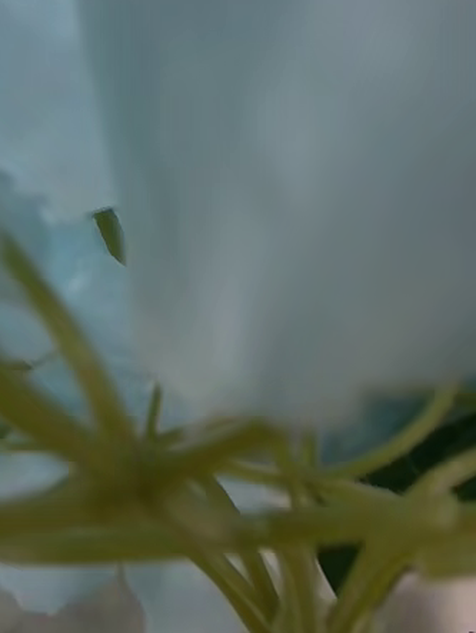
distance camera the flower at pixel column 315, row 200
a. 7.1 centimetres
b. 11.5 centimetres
b. 11.5 centimetres
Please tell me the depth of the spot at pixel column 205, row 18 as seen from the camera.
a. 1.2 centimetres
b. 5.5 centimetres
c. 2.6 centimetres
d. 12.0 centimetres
d. 12.0 centimetres
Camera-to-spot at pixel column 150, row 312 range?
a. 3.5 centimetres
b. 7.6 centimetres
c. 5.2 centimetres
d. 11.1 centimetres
d. 11.1 centimetres
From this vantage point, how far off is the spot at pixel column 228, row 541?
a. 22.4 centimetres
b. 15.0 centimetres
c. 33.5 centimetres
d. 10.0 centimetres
d. 10.0 centimetres
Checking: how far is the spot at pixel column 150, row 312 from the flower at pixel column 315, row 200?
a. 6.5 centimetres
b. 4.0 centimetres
b. 4.0 centimetres
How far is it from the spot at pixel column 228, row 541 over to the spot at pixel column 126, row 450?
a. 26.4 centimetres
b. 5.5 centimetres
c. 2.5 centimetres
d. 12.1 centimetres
c. 2.5 centimetres
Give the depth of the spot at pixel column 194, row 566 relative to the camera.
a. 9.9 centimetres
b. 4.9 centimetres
a. 9.9 centimetres
